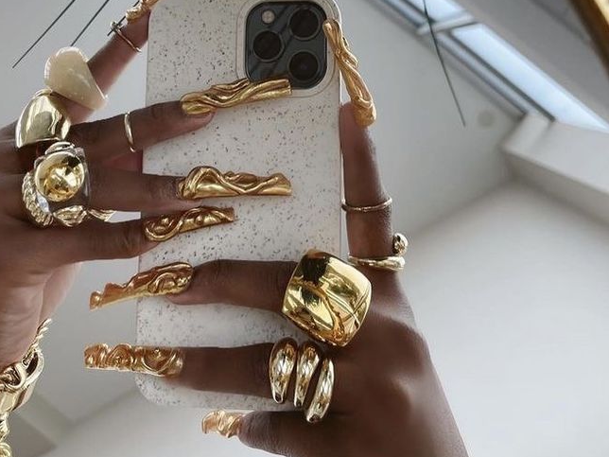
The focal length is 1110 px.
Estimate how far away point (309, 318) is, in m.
0.37
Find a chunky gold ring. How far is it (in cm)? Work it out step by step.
Location: (327, 298)
Edges: (304, 255), (350, 340)
Size in pixels = √((350 − 304)² + (340 − 255)²) = 97 px
True size ≈ 3.2 cm
Distance from the camera = focal length × true size / size in pixels = 1110 × 3.2 / 97 = 36.6 cm
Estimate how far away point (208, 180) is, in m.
0.41
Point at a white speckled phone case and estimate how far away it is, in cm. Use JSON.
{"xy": [236, 146], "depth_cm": 41.9}
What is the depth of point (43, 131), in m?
0.42
